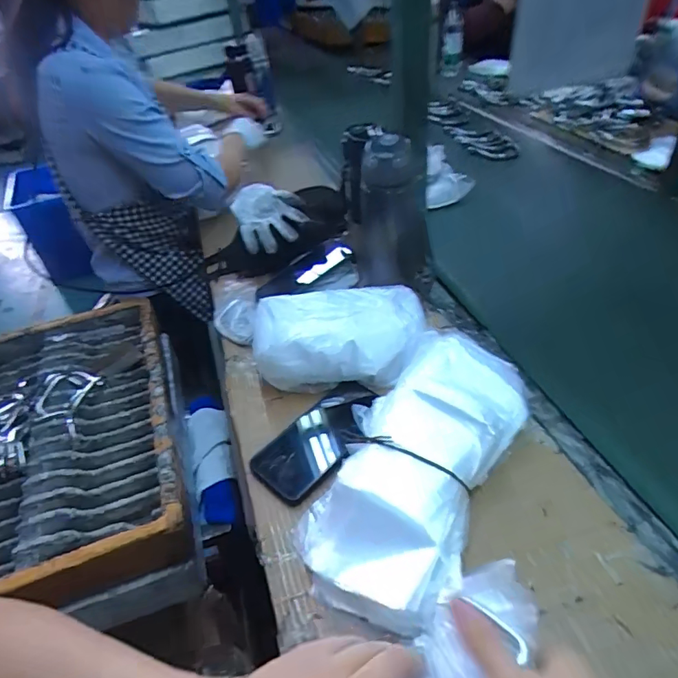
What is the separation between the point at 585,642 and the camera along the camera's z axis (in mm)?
374

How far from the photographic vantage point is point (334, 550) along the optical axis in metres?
0.420

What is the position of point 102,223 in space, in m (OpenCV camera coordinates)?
(-0.478, -0.233, 0.973)

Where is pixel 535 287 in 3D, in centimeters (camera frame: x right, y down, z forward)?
(55.9, -14.6, 136.7)

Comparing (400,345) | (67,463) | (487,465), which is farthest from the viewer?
(67,463)

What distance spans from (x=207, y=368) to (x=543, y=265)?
3.134ft

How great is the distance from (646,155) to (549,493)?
84.7 cm

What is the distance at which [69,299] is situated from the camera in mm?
2402

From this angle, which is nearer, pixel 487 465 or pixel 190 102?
pixel 487 465

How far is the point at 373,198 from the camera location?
610 mm

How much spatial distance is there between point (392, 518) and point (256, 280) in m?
0.504

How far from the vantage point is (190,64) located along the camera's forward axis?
2142 millimetres

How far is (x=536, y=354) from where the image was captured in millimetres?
1511

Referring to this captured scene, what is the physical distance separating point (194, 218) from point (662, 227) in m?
1.123

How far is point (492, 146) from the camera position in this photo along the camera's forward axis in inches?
45.78

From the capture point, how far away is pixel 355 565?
408mm

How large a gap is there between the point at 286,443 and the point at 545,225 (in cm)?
98.6

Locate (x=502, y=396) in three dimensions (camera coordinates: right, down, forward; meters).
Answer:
(0.170, 0.060, 0.499)

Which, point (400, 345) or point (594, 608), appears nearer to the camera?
point (594, 608)

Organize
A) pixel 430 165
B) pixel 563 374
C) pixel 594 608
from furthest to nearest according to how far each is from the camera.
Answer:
pixel 563 374 → pixel 430 165 → pixel 594 608

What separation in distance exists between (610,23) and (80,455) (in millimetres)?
1025

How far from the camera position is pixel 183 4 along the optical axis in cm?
175.3

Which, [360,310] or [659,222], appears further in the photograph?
[659,222]
